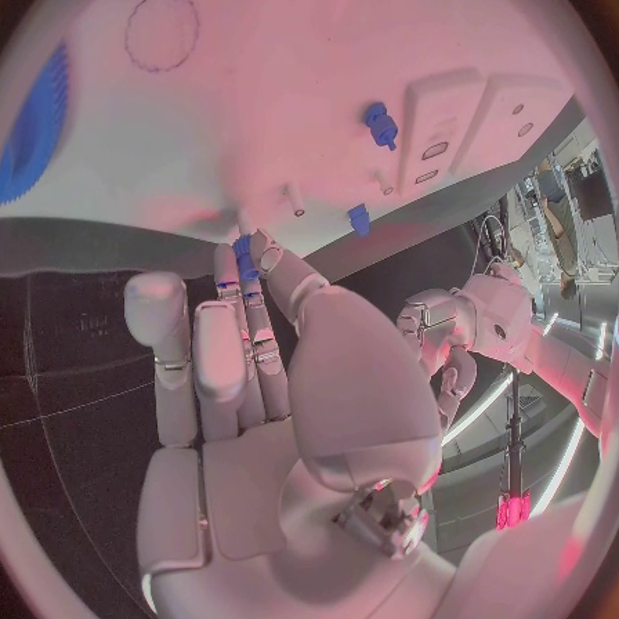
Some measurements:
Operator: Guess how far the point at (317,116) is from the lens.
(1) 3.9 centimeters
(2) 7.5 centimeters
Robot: 2
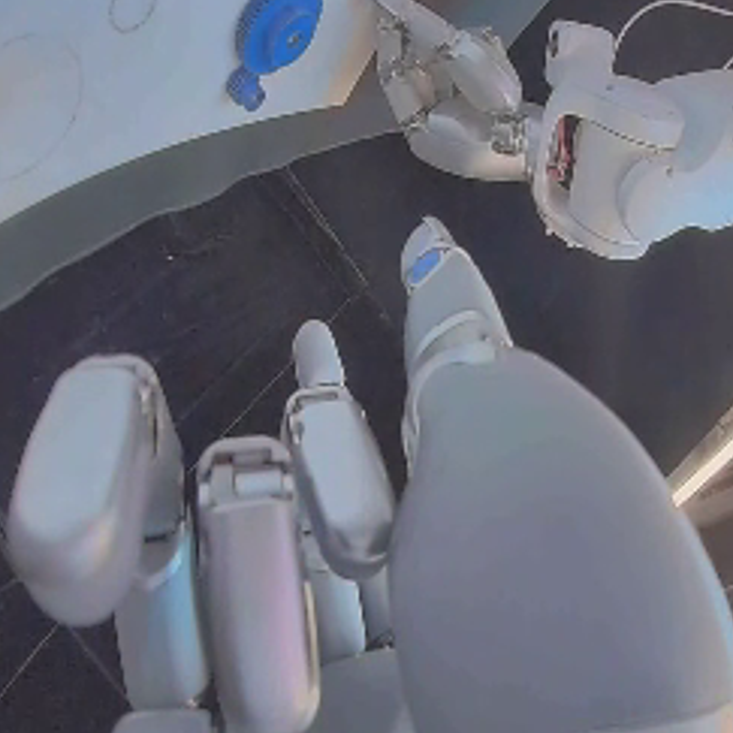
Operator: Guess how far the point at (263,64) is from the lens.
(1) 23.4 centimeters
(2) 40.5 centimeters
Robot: 1
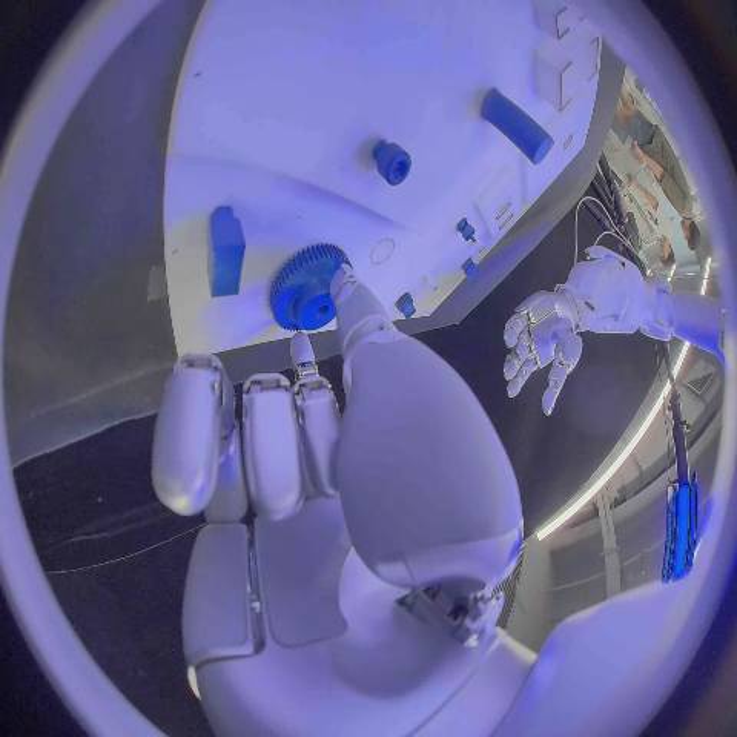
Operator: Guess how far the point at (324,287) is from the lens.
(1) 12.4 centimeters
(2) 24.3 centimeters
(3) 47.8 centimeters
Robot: 1
